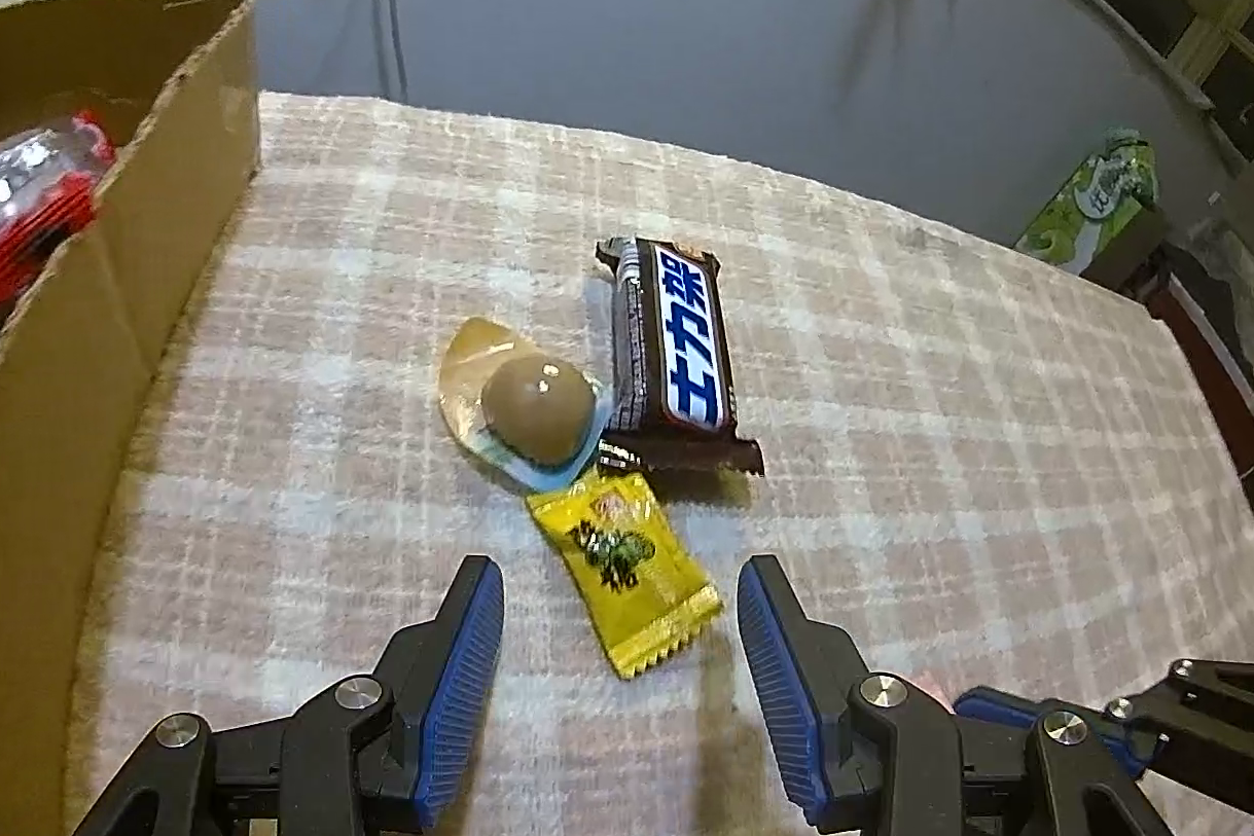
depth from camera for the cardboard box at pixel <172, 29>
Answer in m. 0.135 metres
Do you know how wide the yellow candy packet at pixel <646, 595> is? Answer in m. 0.024 metres
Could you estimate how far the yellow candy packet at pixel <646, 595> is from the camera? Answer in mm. 135 millimetres
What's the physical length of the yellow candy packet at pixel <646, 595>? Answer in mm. 46 millimetres
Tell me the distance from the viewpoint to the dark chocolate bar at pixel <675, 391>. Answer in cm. 15.4 centimetres
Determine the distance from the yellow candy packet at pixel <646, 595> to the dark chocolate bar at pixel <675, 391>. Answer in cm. 5.0 centimetres
